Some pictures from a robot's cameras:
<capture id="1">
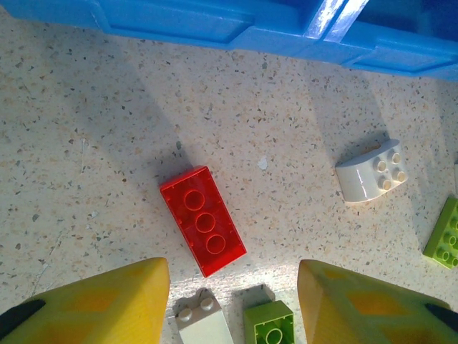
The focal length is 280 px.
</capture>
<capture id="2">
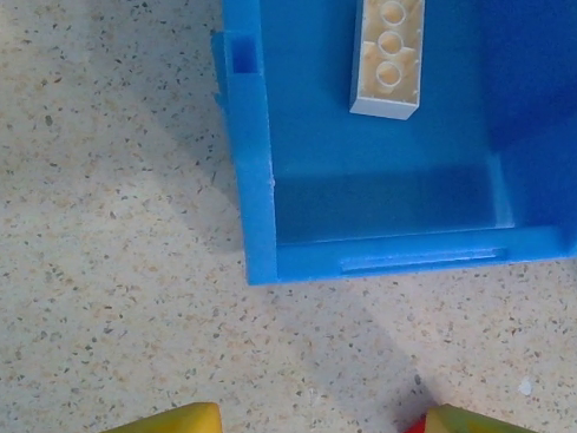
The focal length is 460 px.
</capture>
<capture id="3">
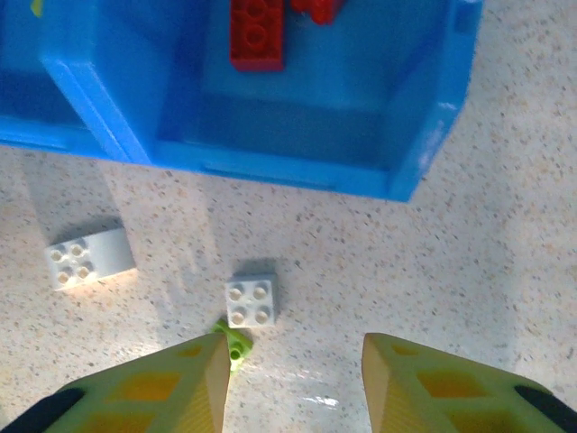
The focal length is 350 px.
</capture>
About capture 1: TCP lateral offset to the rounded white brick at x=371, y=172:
0.107 m right
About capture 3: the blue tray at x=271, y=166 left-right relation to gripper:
left
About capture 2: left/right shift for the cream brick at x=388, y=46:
0.031 m right
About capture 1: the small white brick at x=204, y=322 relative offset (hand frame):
0.019 m left; 0.102 m down; 0.051 m forward
